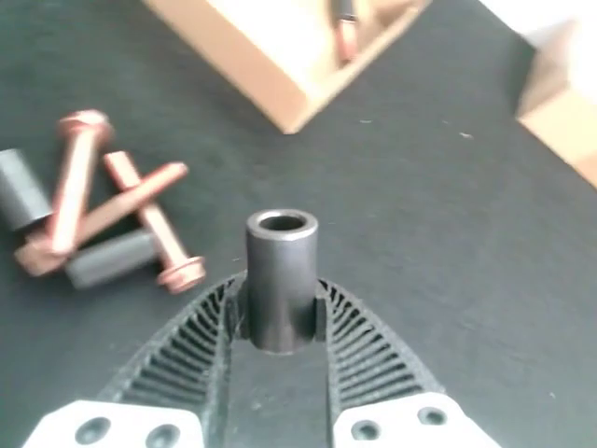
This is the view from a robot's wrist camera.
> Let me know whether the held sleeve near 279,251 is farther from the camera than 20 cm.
Nope.
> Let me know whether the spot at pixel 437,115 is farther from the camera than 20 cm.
Yep.
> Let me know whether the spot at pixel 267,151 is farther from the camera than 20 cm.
Yep.
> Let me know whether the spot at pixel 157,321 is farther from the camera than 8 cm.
Yep.
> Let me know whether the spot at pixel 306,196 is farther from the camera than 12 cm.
Yep.
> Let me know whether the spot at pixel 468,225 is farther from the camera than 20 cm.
Yep.
